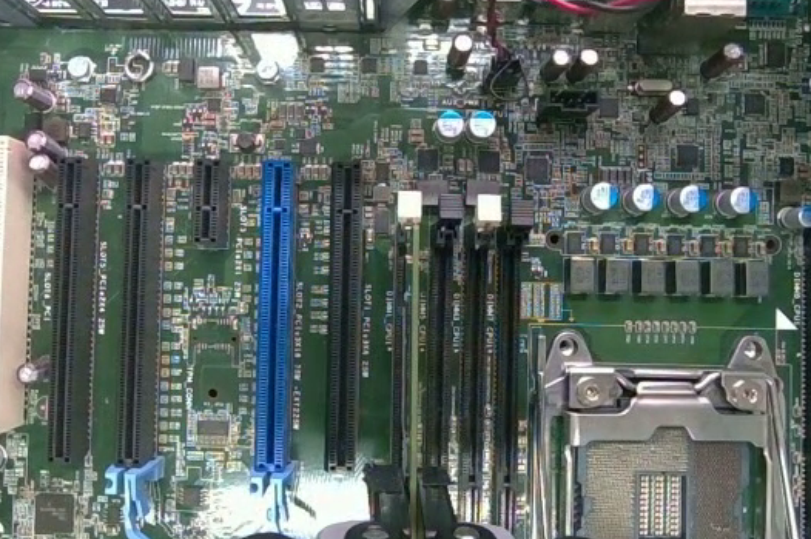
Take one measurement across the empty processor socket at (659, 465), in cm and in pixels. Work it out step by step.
Real size ~ 6.6 cm
Edges: (543, 459), (772, 471)
Size in pixels = sqrt((772 - 543)**2 + (471 - 459)**2) = 229 px
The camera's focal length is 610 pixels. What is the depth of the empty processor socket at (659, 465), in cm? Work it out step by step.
Depth = focal length * real size / size in pixels = 610 * 6.6 / 229 = 17.6 cm
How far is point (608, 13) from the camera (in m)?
0.173
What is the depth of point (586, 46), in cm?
18.6
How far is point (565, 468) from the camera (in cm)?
18.0
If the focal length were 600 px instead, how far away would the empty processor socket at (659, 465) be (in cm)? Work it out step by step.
Depth = focal length * real size / size in pixels = 600 * 6.6 / 229 = 17.3 cm
